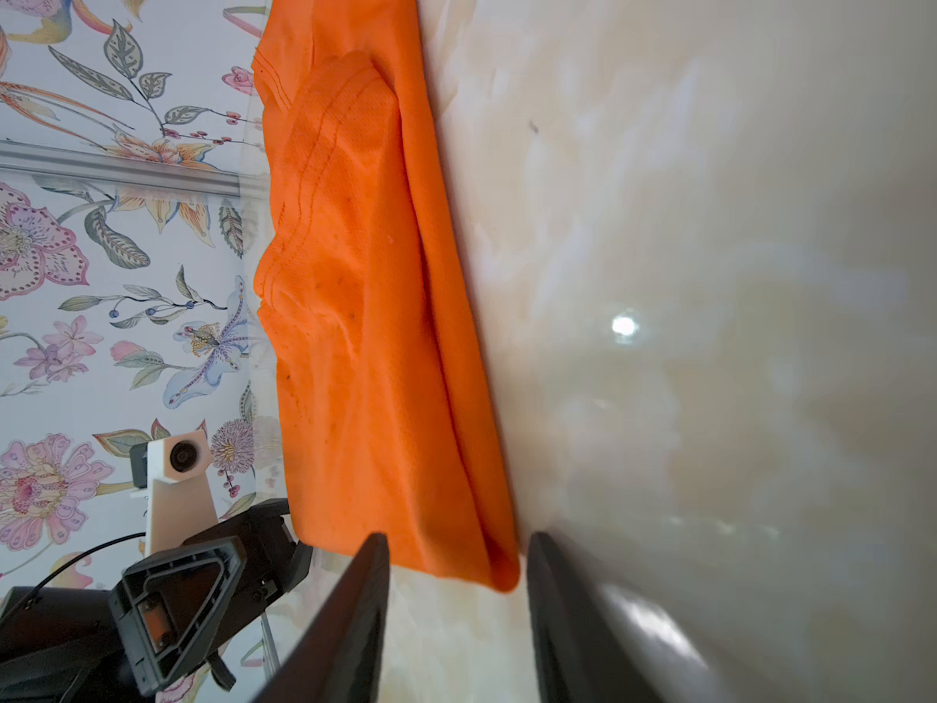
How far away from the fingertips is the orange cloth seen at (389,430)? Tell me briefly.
Roughly 4.2cm.

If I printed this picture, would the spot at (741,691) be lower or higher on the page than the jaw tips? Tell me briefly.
In the picture, the spot at (741,691) appears lower than the jaw tips.

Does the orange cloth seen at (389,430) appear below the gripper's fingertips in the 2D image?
No.

